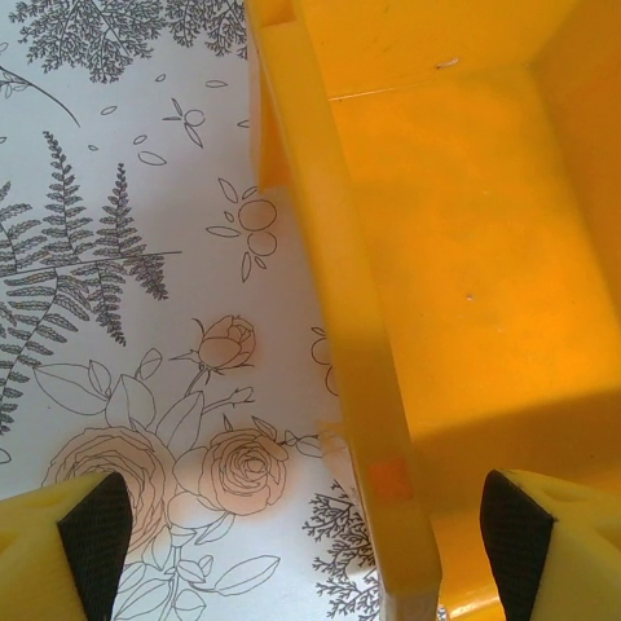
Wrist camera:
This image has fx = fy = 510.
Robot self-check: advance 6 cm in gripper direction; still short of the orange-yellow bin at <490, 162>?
yes
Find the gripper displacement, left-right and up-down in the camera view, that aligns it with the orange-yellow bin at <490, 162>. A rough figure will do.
right by 7 cm; up by 4 cm
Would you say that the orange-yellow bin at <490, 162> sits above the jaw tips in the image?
yes
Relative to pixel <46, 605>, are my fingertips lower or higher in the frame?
higher
